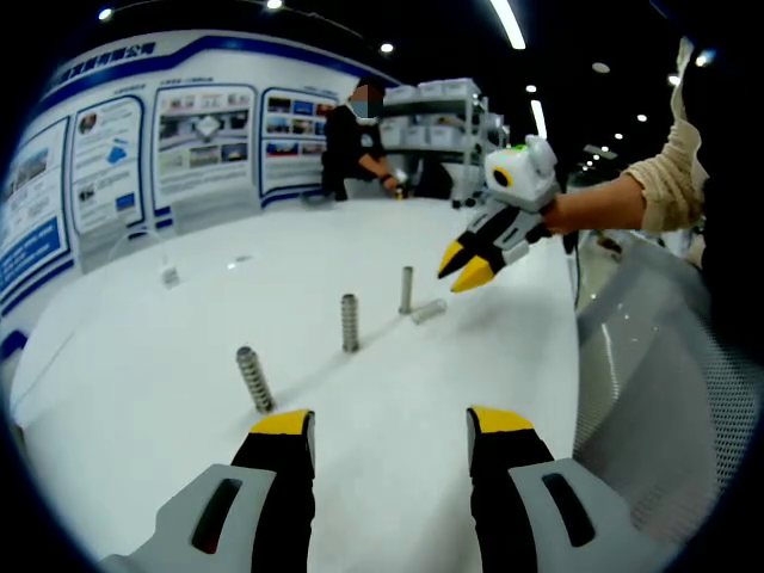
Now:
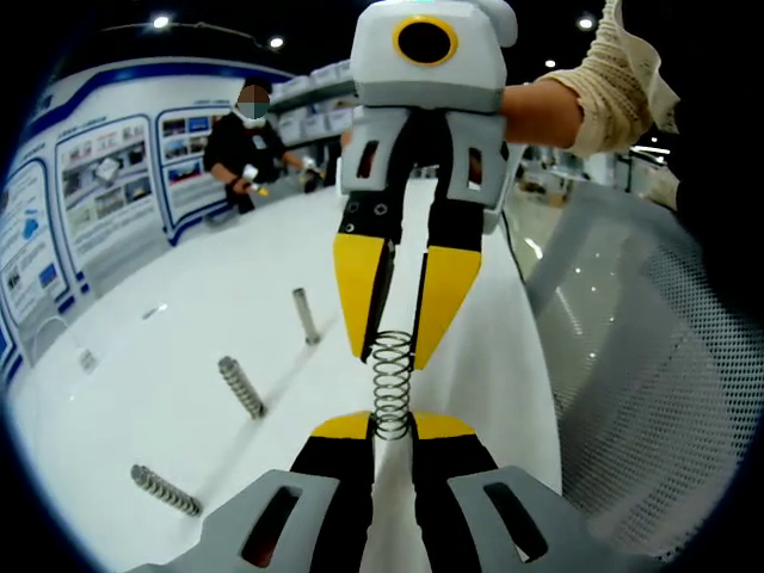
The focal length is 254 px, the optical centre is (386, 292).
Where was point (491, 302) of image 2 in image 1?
[547, 322]
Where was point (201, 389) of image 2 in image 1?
[297, 323]
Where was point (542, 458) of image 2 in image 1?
[561, 435]
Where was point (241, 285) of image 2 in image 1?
[340, 259]
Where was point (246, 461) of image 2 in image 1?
[332, 379]
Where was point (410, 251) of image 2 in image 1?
hidden
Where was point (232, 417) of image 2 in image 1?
[326, 347]
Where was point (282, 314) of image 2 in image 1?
[379, 288]
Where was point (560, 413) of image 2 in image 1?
[580, 419]
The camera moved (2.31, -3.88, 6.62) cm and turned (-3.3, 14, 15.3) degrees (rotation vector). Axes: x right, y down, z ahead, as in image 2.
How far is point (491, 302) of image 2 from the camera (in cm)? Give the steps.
Match in image 1: (547, 322)
Lens distortion: too large to triangulate
Estimated depth ≈ 27.4 cm
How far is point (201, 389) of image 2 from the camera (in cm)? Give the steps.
Match in image 1: (297, 323)
Lens distortion: too large to triangulate
Estimated depth ≈ 18.3 cm
